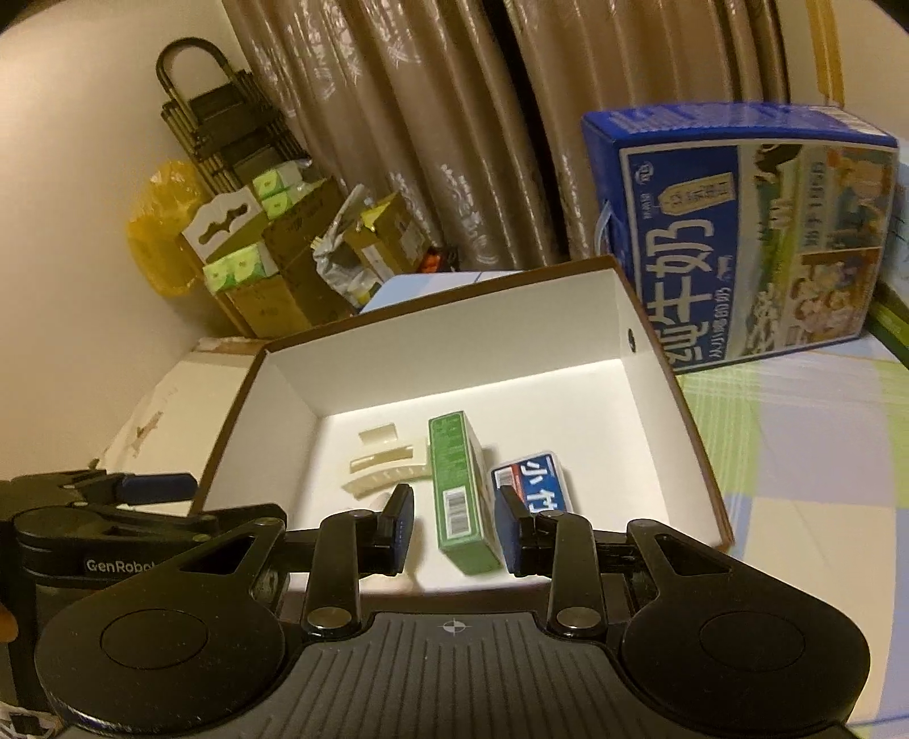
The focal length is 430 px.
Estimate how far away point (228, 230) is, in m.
1.24
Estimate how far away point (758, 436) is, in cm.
28.8
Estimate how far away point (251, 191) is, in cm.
129.4
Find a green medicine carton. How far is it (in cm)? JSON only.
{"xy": [465, 530], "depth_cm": 26.6}
